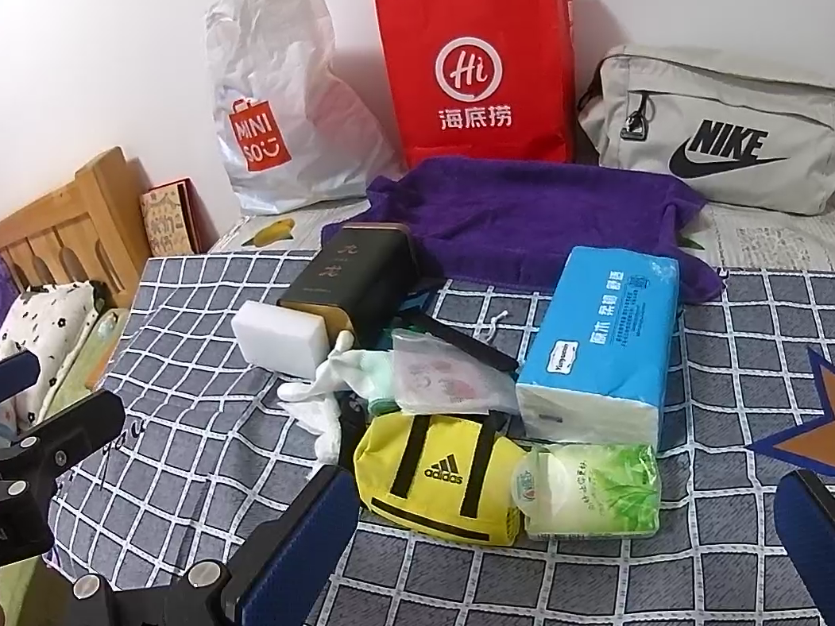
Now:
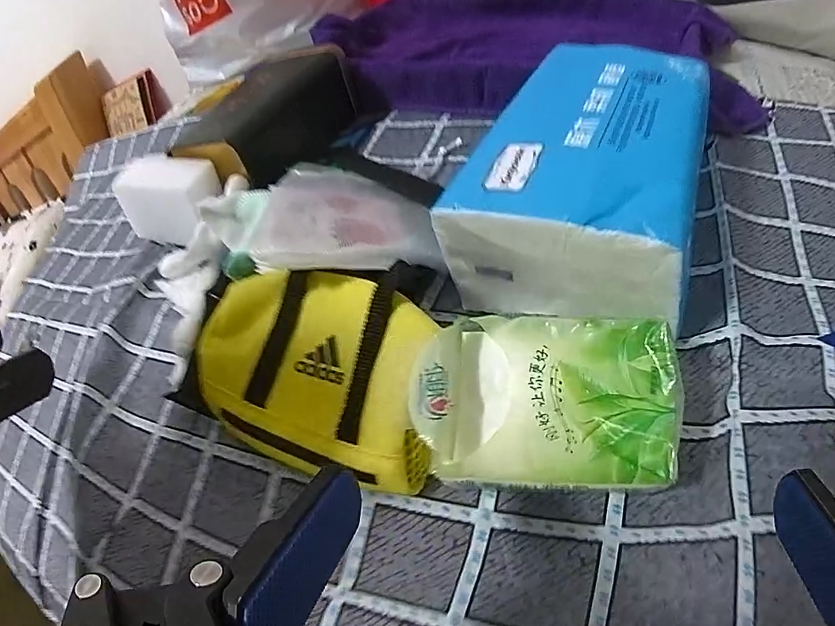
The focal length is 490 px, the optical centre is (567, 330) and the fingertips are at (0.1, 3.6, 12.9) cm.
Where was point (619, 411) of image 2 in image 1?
[626, 494]
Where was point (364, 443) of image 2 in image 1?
[481, 516]
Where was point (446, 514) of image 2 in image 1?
[528, 556]
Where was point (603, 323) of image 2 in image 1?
[616, 447]
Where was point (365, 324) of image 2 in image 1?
[476, 449]
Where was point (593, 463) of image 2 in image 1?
[614, 521]
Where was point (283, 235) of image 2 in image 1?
[411, 391]
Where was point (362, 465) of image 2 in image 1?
[479, 528]
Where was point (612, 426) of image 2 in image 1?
[623, 502]
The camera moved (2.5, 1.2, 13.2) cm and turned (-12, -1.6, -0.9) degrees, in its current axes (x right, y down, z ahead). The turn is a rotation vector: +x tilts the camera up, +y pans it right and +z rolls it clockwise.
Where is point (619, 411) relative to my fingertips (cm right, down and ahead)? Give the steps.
Match in image 1: (626, 494)
Lens distortion: too large to triangulate
Estimated depth ≈ 14.7 cm
Right of the camera = (x - centre x) * depth / focal length = (619 - 567) * 14.7 / 490 = 1.6 cm
Down from the camera = (y - centre y) * depth / focal length = (411 - 330) * 14.7 / 490 = 2.4 cm
From the fingertips = (right, down, depth) - fingertips = (1.6, 2.4, 14.7) - (0.1, 3.6, 12.9) = (1.5, -1.2, 1.8) cm
Would closing now pinch that exact spot? no
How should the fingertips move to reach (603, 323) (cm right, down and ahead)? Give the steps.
Match in image 1: (616, 447)
Lens distortion: too large to triangulate
Estimated depth ≈ 16.0 cm
Right of the camera = (x - centre x) * depth / focal length = (603 - 567) * 16.0 / 490 = 1.2 cm
Down from the camera = (y - centre y) * depth / focal length = (323 - 330) * 16.0 / 490 = -0.2 cm
From the fingertips = (right, down, depth) - fingertips = (1.2, -0.2, 16.0) - (0.1, 3.6, 12.9) = (1.1, -3.8, 3.1) cm
Would closing now pinch that exact spot? no
